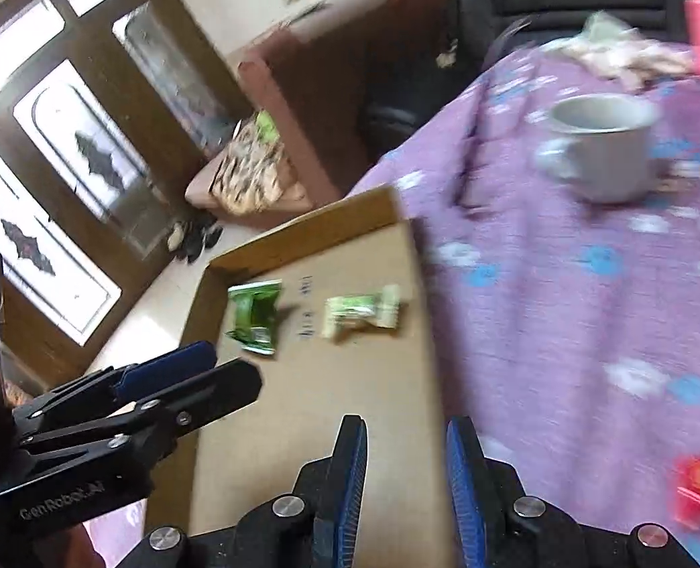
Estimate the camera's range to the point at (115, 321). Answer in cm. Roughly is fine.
280 cm

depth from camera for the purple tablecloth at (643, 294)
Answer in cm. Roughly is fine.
20 cm

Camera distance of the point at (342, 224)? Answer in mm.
373 mm

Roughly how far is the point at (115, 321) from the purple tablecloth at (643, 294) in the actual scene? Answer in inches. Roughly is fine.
129 in

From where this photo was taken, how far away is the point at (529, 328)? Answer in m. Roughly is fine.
0.23 m

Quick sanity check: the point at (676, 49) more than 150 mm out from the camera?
yes

